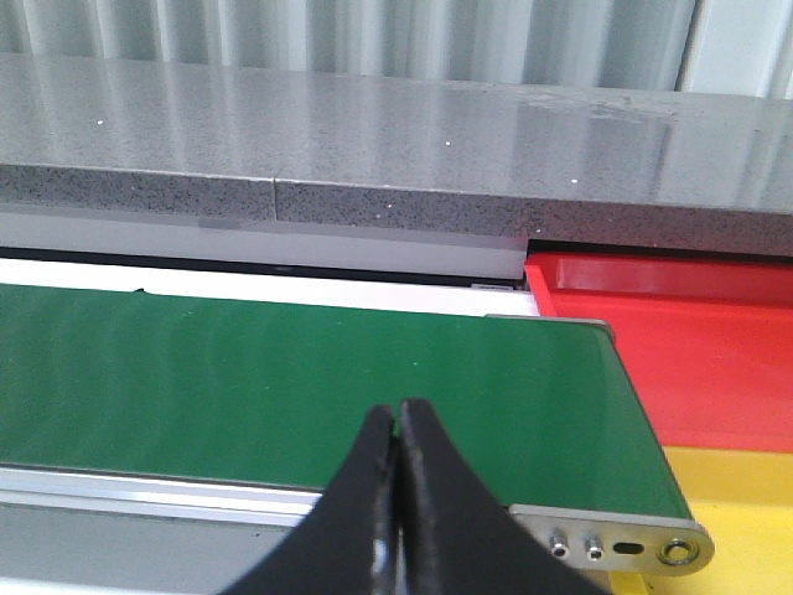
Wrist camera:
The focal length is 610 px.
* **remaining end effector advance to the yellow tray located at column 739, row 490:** 17.8 centimeters.
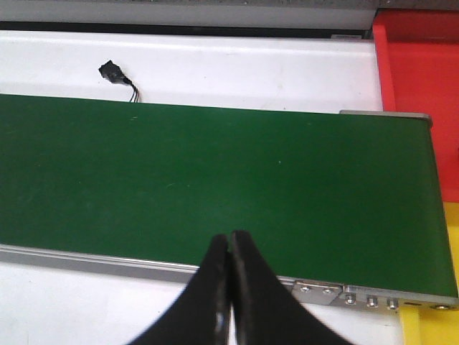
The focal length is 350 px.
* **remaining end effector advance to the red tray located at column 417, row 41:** 36.6 centimeters.
